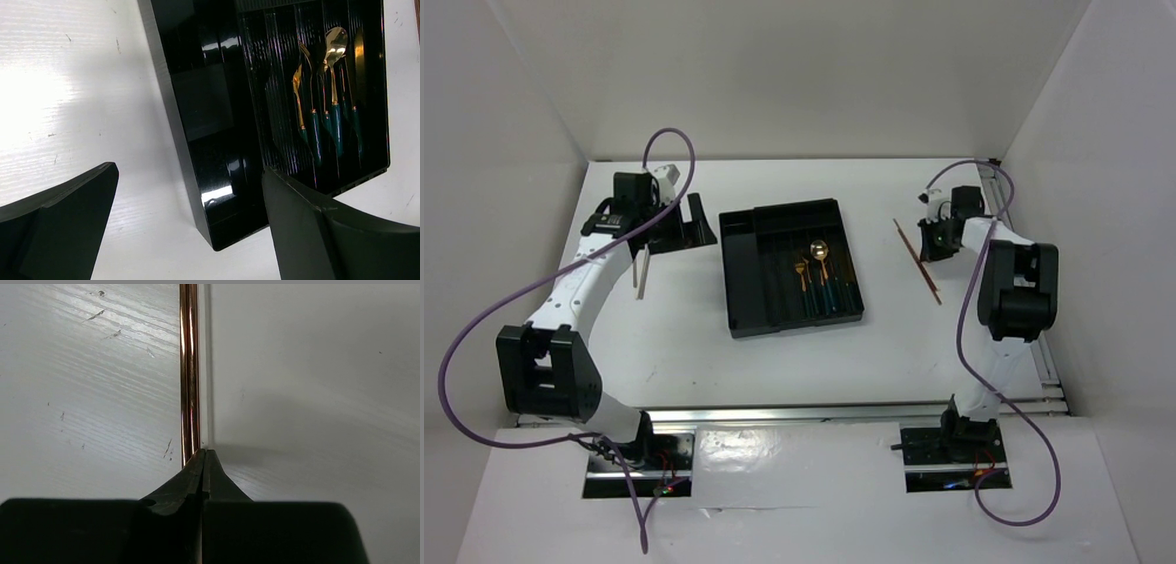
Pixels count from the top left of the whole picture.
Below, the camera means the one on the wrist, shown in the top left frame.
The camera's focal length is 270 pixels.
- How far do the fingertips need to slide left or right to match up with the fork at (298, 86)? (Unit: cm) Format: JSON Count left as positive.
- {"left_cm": -13.6}
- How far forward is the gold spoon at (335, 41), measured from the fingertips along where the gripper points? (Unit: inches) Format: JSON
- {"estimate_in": 8.9}
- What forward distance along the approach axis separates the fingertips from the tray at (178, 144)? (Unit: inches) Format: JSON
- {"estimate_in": 4.2}
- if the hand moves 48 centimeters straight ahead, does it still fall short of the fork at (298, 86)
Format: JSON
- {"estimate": false}
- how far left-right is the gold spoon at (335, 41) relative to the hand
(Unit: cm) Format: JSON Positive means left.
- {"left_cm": -17.4}
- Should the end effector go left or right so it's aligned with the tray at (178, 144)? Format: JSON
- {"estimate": "left"}
